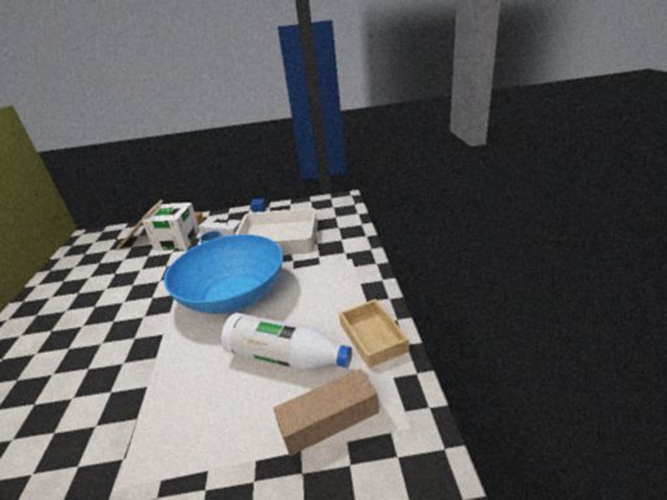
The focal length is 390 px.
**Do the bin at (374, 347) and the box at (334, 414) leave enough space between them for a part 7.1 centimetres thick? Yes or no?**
No

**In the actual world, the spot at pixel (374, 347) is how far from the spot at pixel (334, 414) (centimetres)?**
15.0 centimetres

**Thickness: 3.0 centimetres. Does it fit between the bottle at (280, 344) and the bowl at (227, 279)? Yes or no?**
No

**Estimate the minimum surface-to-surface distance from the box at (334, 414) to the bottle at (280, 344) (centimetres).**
2.1 centimetres

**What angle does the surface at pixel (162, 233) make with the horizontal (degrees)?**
90°

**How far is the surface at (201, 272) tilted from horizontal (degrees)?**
47°

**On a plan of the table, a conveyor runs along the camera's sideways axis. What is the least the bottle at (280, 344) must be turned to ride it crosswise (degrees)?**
66°

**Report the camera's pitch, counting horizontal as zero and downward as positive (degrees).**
32°

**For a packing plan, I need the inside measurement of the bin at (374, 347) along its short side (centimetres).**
5.9 centimetres

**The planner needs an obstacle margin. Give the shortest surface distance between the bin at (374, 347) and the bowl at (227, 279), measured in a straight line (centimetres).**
12.6 centimetres

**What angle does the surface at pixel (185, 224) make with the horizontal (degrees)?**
90°

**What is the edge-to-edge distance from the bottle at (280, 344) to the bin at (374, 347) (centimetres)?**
1.6 centimetres

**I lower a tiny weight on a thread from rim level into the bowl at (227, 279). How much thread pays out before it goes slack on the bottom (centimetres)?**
6.8 centimetres

